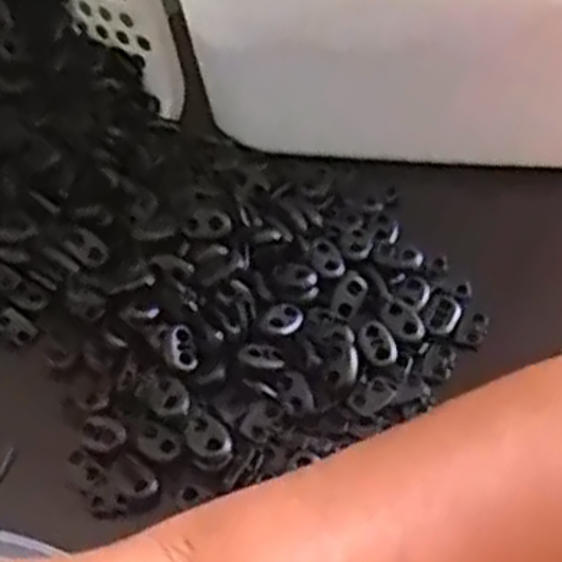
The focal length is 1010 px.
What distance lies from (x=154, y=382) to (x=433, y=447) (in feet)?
0.448

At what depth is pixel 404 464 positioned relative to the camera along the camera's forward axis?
30.3cm

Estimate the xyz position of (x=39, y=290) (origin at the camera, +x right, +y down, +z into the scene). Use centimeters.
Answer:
(-10.3, 0.4, 43.8)

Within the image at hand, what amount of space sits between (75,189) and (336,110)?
0.405ft

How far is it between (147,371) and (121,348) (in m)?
0.017

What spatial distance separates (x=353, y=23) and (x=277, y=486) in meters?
0.197

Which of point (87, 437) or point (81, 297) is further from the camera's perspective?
point (81, 297)

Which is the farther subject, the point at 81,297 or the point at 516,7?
the point at 81,297

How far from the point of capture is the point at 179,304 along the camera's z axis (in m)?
0.416

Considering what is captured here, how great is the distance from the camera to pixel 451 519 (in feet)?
0.957

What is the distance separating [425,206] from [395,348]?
4.10 inches

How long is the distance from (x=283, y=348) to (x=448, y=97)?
0.132 m

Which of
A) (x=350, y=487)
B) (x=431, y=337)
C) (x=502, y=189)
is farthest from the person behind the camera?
(x=502, y=189)

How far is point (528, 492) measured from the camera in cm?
29.5

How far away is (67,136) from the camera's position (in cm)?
46.8

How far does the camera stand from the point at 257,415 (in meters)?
0.391

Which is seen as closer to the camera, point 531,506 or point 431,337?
point 531,506

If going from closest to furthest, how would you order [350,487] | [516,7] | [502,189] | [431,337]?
[350,487] < [516,7] < [431,337] < [502,189]

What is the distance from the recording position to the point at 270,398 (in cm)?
39.3

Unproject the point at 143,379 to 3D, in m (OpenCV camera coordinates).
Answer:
(-0.054, 0.039, 0.404)

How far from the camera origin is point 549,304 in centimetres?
50.1

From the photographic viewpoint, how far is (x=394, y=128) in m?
0.460

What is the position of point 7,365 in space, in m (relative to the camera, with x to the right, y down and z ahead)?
(-0.113, 0.035, 0.428)
